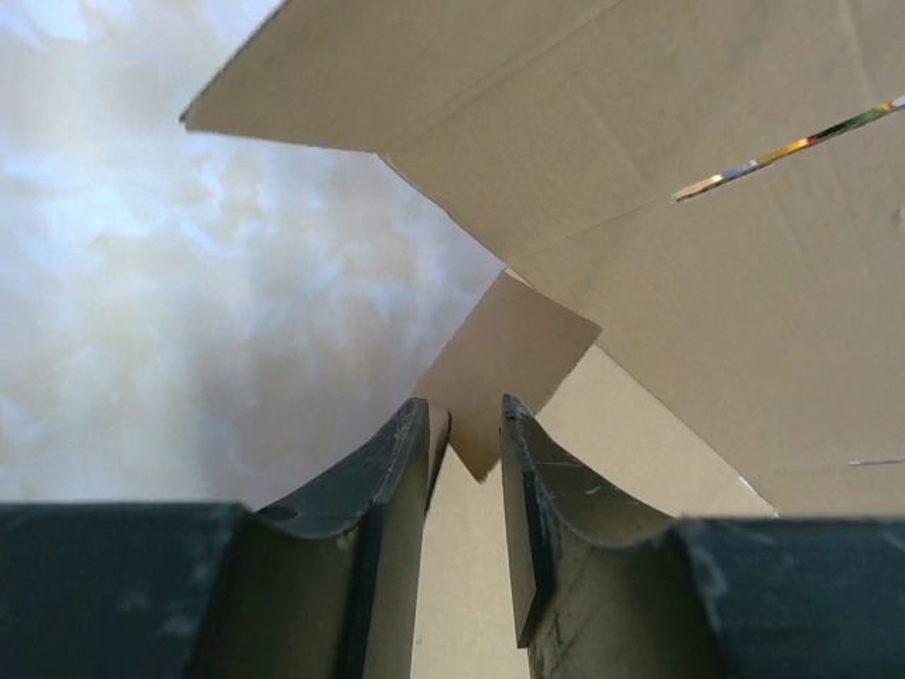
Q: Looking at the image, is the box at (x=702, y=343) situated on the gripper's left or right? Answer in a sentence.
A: In the photo, the box is found to the right of the gripper.
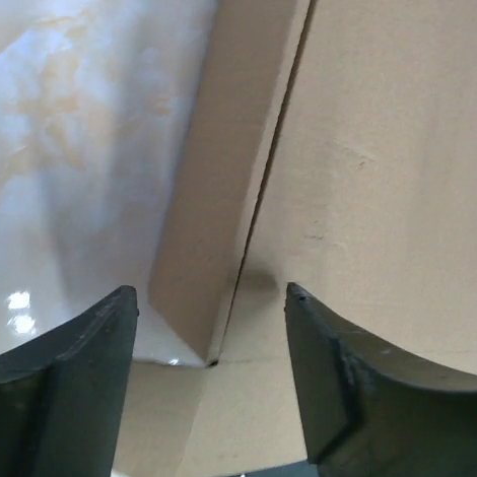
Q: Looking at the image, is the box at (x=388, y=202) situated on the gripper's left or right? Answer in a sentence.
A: In the photo, the box at (x=388, y=202) is found to the right of the gripper.
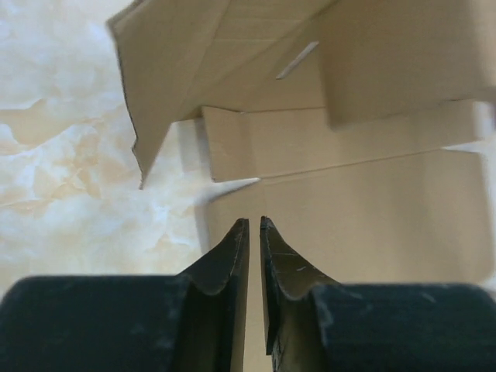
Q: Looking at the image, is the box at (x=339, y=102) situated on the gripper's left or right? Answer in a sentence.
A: In the photo, the box at (x=339, y=102) is found to the right of the gripper.
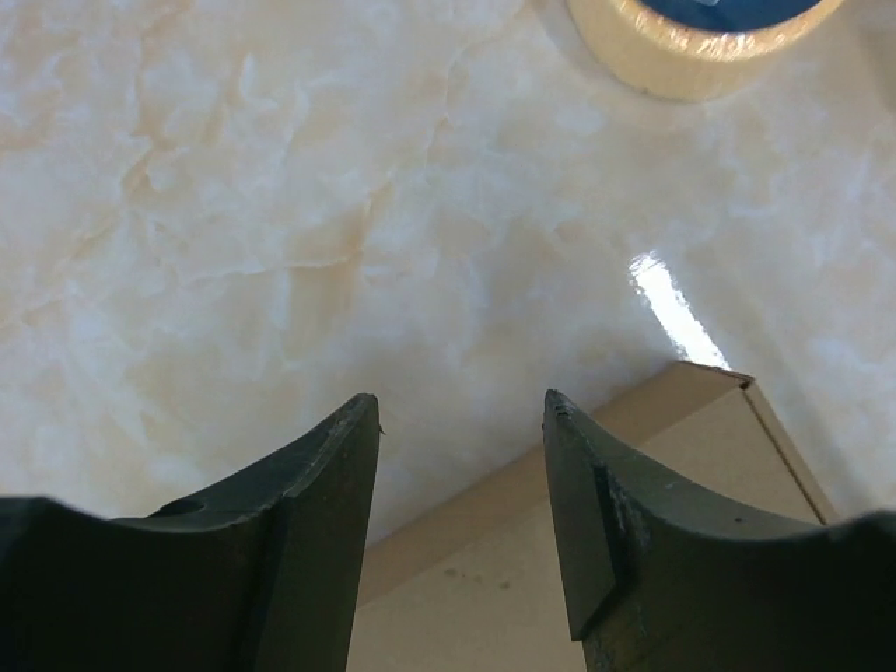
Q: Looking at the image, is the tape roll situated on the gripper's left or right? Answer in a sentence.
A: In the photo, the tape roll is found to the right of the gripper.
